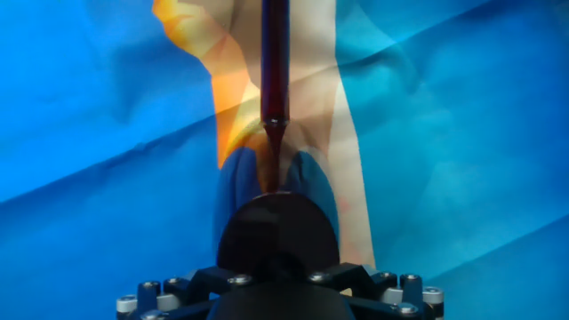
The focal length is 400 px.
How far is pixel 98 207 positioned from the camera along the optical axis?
368 mm

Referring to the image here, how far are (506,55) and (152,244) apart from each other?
0.373 m

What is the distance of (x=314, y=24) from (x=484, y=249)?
0.268 m

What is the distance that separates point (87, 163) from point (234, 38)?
17.3cm

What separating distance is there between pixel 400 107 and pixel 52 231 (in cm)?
34.0

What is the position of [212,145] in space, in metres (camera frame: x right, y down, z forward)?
(-0.068, -0.010, 0.369)

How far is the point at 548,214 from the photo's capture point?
393mm

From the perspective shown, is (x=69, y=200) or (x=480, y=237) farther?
(x=480, y=237)

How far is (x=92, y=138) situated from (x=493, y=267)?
1.303ft

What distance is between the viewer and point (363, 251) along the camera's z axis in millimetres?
383

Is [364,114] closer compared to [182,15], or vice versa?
[182,15]

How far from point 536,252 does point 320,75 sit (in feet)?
0.896

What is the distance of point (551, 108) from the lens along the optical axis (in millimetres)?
385

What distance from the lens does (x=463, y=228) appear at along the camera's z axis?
0.389m

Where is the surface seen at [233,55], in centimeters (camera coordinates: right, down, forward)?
(-4.8, -9.1, 36.2)

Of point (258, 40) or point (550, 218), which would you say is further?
point (550, 218)

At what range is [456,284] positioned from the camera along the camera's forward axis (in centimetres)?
39.3

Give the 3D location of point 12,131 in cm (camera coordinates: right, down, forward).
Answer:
(-24.5, -2.3, 35.9)

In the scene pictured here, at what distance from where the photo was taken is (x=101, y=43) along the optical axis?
14.03 inches

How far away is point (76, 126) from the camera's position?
0.361 metres

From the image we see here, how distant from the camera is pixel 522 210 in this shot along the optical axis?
391 mm
